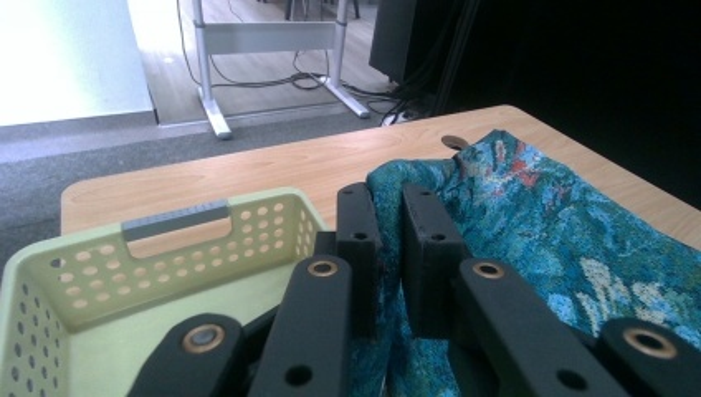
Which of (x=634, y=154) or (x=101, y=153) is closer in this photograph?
(x=634, y=154)

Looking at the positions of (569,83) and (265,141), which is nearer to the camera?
(569,83)

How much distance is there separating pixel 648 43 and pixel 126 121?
1.930 meters

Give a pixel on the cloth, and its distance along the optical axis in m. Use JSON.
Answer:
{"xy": [528, 224], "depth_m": 0.141}

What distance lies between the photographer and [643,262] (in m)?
0.117

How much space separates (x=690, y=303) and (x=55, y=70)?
180.7 centimetres

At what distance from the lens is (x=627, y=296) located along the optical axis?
0.360 feet

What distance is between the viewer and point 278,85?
2.172m

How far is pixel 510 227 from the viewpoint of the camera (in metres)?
0.143

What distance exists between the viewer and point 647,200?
1.801 feet

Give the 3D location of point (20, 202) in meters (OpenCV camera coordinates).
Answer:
(-1.105, 0.014, 1.194)

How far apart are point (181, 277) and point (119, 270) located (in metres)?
0.049

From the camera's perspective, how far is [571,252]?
124 mm

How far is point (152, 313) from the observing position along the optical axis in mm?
302

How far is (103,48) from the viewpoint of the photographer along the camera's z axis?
4.509ft

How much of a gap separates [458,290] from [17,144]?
6.213 feet

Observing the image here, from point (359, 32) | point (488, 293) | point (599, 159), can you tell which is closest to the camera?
point (488, 293)

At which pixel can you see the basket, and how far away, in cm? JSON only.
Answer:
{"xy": [139, 273], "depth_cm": 29.1}

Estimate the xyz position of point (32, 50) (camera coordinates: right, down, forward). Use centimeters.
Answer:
(-113.4, -52.8, 127.3)
